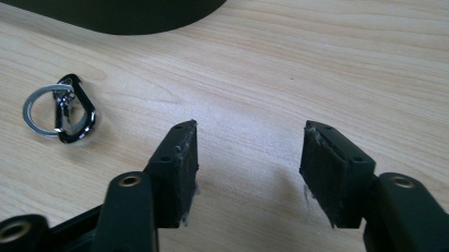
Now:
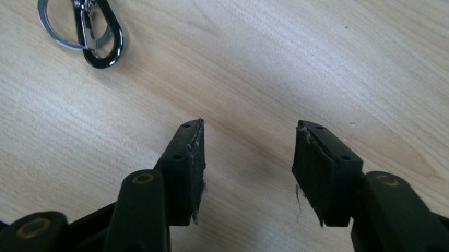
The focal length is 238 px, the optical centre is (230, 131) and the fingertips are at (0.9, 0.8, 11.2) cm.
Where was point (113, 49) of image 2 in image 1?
[85, 123]
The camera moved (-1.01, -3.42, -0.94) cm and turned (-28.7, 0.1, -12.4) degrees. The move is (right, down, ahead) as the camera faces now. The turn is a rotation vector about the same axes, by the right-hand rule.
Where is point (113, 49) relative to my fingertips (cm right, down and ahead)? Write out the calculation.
In image 1: (85, 123)
Lens distortion: small
Corrected for the turn = (85, 123) rotated by (28.7, -0.1, 12.4) degrees = (76, -50)
Shift in y = -50 - 49 = -99 px
Pixels from centre = -50 - 131 = -181 px
Depth = (focal length * move down - pixels from centre * move ahead) / shift = (238 * (-3.42) - (-181) * (-0.94)) / (-99) = (-813.96 - 170.14) / (-99) = -984.1 / (-99) = 9.9 cm
Right of the camera = (x - centre x) * depth / focal length = (113 - 230) * 9.9 / 238 = -4.9 cm
Down from the camera = (y - centre y) * depth / focal length = (49 - 131) * 9.9 / 238 = -3.4 cm
Offset = (right, down, depth) - fingertips = (-4.9, -3.4, 9.9) - (0.9, 0.8, 11.2) = (-5.8, -4.2, -1.3) cm
Would closing now pinch that exact spot? no
